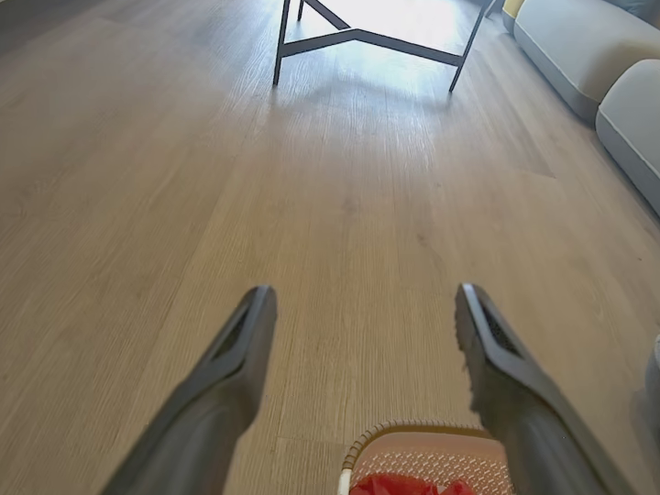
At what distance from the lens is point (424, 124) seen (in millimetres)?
1370

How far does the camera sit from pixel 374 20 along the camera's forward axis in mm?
2085

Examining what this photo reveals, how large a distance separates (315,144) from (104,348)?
0.69 meters

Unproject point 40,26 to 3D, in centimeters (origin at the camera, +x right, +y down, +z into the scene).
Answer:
(-80.6, -62.0, 130.9)

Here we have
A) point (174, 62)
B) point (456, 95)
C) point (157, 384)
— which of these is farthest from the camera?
point (456, 95)

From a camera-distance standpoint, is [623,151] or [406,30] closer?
[623,151]

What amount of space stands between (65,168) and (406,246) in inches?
26.51

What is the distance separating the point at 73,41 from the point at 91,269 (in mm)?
872

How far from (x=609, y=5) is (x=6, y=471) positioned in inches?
107.25

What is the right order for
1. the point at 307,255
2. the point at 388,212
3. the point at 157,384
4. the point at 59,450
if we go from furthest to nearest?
the point at 388,212 > the point at 307,255 > the point at 157,384 > the point at 59,450

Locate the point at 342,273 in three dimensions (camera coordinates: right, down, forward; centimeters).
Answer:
(2.3, 4.8, 83.0)

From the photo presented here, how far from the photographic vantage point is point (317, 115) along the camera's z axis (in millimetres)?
1255

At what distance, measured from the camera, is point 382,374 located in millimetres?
685

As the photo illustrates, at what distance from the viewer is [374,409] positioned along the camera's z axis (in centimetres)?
63.8

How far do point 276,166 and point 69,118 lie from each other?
0.45 m

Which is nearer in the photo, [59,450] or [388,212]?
[59,450]

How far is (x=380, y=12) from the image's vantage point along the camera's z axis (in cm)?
220.9

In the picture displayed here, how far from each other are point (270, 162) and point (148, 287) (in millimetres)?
432

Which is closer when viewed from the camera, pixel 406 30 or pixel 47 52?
pixel 47 52

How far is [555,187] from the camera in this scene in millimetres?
1248

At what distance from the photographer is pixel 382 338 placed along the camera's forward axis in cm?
73.6

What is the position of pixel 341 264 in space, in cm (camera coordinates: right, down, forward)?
(2.1, 3.1, 84.5)

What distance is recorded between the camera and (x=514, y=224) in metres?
1.07
